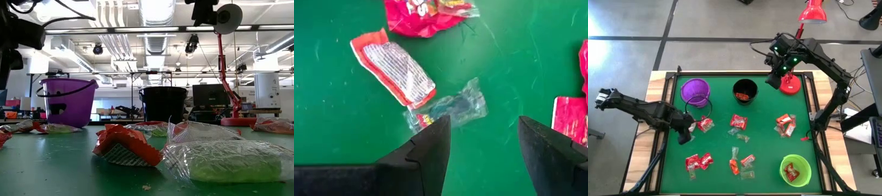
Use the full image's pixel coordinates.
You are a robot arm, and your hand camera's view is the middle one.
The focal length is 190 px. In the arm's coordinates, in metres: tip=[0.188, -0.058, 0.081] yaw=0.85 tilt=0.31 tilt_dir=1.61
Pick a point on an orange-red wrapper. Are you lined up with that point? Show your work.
Orange-red wrapper: pixel (394, 70)
Where the gripper would land: (458, 97)
Error right in the picture ≈ -0.056 m
Error up in the picture ≈ 0.029 m
Picture right, in the arm's axes = (cos(yaw), sin(yaw)) = (cos(0.85), sin(0.85)) = (0.660, 0.751)
Picture up, in the arm's axes = (-sin(yaw), cos(yaw)) = (-0.751, 0.660)
Move = error right × picture right + error up × picture up = -0.056 × (0.660, 0.751) + 0.029 × (-0.751, 0.660) = (-0.059, -0.023) m
Target = tip + move = (0.188, -0.058) + (-0.059, -0.023) = (0.129, -0.081) m
Distance to move = √((-0.059)² + (-0.023)²) = 0.063 m
Lined up (within 0.02 m)? 0.063 ≥ 0.02, so no
